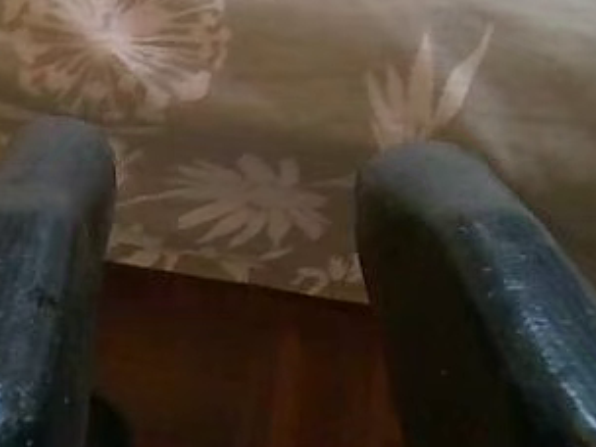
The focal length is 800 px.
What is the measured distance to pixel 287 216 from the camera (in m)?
0.38

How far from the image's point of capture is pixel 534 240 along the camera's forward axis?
0.08 metres

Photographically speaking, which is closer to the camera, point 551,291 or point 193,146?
point 551,291

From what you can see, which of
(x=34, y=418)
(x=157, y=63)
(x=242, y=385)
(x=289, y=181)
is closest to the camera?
(x=34, y=418)

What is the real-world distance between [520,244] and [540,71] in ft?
0.84

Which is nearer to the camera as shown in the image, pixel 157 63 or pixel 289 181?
pixel 157 63

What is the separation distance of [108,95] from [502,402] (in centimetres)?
25.1

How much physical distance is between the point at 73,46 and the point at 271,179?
10.8 cm

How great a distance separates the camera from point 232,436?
0.67 m

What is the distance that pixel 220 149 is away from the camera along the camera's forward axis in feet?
1.07

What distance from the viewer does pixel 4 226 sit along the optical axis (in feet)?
0.22

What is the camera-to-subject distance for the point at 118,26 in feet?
0.93

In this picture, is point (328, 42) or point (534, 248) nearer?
point (534, 248)

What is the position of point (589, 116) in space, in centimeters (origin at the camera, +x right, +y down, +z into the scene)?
(11.2, -4.2, 32.3)

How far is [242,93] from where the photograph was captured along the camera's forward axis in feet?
0.99

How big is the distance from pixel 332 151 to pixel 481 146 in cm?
5.8

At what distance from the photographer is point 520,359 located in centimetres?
6.7

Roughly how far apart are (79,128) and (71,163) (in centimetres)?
1.3

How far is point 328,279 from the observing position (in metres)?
0.44

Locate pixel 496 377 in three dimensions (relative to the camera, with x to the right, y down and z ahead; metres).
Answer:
(0.016, 0.012, 0.069)

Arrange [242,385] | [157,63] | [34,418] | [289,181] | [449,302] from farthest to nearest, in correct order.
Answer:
[242,385], [289,181], [157,63], [449,302], [34,418]

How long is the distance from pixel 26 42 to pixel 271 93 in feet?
0.31

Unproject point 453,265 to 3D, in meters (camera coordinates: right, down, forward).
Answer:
(0.014, 0.004, 0.076)
